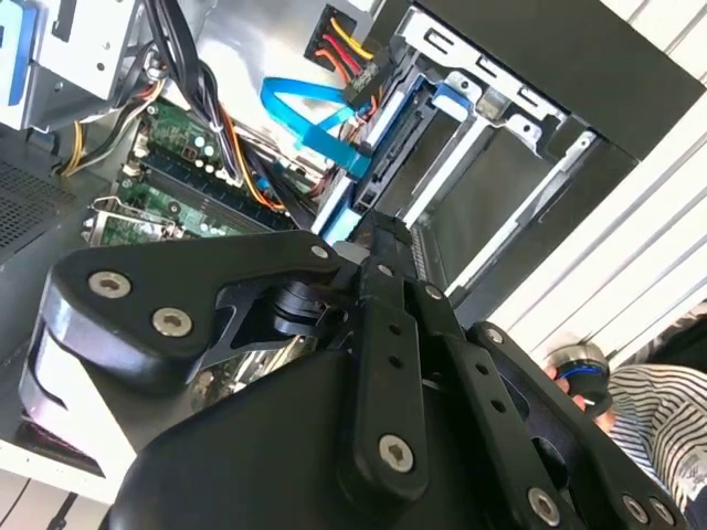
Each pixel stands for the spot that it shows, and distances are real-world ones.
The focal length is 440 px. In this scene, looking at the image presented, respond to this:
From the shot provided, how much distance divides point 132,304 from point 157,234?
349mm

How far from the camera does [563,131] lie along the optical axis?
0.628 ft

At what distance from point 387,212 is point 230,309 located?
0.146 meters

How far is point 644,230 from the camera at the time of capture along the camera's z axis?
39.5 centimetres

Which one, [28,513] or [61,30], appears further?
[28,513]

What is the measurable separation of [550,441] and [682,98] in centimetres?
15.9

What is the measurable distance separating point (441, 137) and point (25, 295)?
0.325 metres

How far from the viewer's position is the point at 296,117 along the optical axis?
16.9cm

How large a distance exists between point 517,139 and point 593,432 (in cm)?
23.4

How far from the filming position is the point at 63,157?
0.375 metres

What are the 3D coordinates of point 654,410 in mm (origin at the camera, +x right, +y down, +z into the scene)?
(497, 244, 709)

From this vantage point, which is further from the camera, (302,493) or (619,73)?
(619,73)

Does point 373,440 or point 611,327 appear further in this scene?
point 611,327

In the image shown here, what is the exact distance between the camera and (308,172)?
346 millimetres

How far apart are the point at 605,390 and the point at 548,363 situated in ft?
0.193

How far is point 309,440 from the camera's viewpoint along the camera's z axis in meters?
0.070

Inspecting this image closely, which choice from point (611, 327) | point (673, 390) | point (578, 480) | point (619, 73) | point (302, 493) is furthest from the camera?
point (673, 390)

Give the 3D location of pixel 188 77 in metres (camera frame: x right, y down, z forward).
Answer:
(-0.094, -0.105, 0.249)

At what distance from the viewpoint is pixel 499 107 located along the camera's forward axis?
0.667 feet

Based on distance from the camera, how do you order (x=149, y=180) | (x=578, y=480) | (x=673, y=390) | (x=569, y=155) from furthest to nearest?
(x=673, y=390) > (x=149, y=180) > (x=569, y=155) > (x=578, y=480)

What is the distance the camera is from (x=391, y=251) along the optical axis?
14.7 centimetres

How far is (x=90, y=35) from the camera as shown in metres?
0.184

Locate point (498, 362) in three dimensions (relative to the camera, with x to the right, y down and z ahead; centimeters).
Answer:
(3.9, 2.7, 11.5)
